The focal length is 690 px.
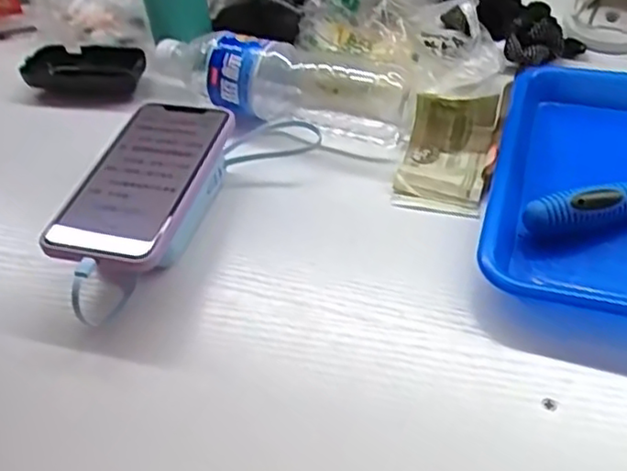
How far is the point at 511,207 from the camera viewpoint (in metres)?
0.470

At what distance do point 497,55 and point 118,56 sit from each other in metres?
0.390

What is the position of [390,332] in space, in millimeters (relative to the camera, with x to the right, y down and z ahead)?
(47, 59, 425)

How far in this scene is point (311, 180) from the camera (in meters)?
0.543

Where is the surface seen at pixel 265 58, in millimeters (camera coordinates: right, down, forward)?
(-40, -145, 559)

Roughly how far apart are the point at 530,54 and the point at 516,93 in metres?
0.084

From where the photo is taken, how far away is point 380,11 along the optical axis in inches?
22.63

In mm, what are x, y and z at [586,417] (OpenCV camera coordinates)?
(147, 98, 378)

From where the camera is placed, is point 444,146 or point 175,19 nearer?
point 444,146

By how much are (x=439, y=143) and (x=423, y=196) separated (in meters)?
0.067

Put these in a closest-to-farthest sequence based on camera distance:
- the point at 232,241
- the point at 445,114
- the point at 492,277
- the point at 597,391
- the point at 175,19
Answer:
the point at 597,391
the point at 492,277
the point at 232,241
the point at 445,114
the point at 175,19

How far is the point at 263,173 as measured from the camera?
1.775 feet

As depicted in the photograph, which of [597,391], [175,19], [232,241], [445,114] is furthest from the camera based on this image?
[175,19]

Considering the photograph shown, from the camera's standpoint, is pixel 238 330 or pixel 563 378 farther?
pixel 238 330

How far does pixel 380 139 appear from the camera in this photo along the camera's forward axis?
1.822 ft

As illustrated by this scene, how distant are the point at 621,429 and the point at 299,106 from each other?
36.8 cm

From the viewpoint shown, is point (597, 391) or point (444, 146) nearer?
point (597, 391)

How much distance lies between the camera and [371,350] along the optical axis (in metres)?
0.417

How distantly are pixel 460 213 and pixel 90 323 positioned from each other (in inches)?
10.44

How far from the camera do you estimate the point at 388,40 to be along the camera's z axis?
21.74 inches

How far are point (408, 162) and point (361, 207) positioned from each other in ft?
0.206

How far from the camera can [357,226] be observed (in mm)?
503

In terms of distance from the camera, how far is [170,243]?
451 millimetres
